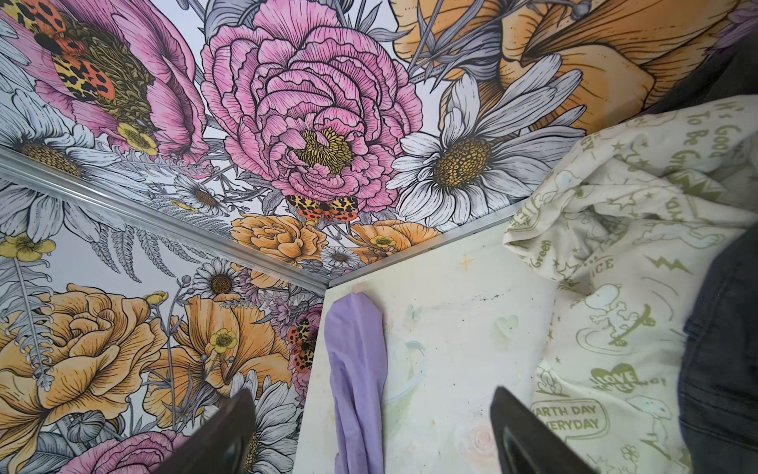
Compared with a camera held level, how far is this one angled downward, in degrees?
32°
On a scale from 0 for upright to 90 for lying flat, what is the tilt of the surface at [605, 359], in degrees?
59°
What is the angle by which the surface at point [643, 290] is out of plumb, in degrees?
86°
